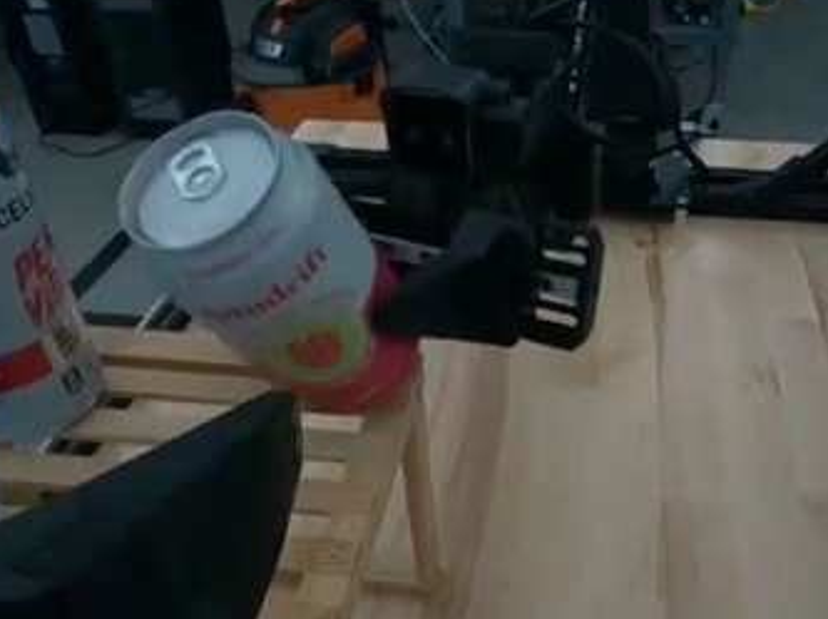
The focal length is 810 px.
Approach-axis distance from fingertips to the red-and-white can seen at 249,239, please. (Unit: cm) 16.7 cm.
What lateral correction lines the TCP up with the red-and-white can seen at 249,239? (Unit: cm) 10.7 cm left.
